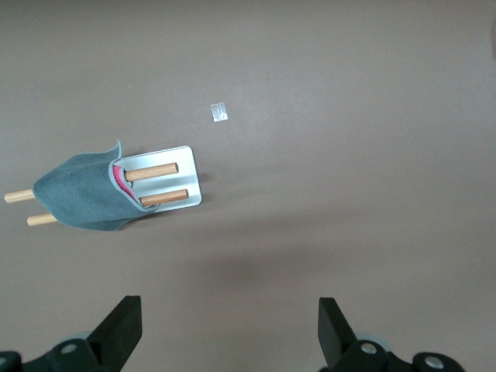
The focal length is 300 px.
Which way, and how far, should the hand shift sideways to be centered on the wooden rod seen at 176,195? Give it in mm. Use signs: + is right.
-99
Which way, and how far, should the hand shift sideways to be centered on the cloth seen at 81,193? Give it in mm. Use signs: + is right.
-215
Work out how far the cloth seen at 81,193 is from the camera's viewpoint. Give it in mm.
398
Moving forward 400 millimetres along where it's aimed, does the hand stay short of the wooden rod seen at 176,195? Write 1 for yes and 0 for no.
0
In the wrist-mounted camera's frame, is an up or a down shift needed to point at the wooden rod seen at 176,195?
up
